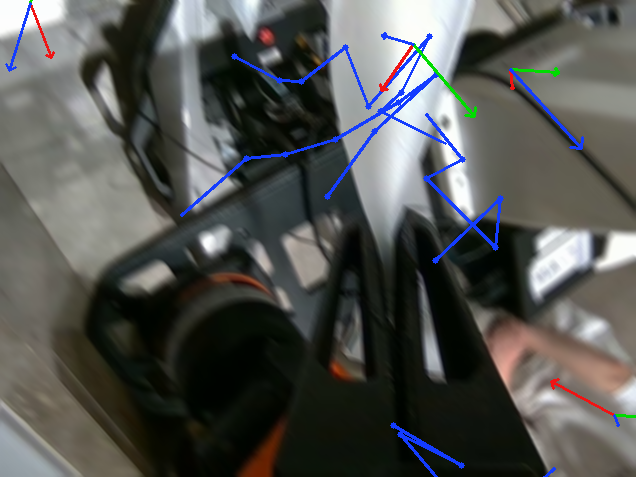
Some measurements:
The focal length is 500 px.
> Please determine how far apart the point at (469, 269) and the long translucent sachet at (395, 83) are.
379mm
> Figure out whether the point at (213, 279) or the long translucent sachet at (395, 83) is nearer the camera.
the long translucent sachet at (395, 83)
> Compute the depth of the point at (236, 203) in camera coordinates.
351mm
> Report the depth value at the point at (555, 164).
326mm
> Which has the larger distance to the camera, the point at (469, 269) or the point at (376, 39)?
the point at (469, 269)
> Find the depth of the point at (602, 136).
286mm
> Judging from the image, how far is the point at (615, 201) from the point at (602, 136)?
41mm
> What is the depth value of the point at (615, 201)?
296mm
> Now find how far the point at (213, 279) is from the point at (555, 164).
242mm
